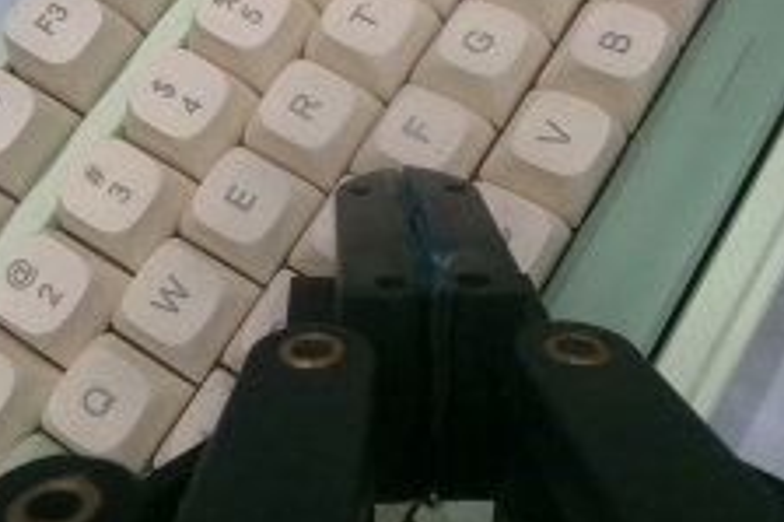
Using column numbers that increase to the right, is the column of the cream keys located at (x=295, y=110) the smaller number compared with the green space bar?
yes
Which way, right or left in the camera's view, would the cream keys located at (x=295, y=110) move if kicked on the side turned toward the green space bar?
left
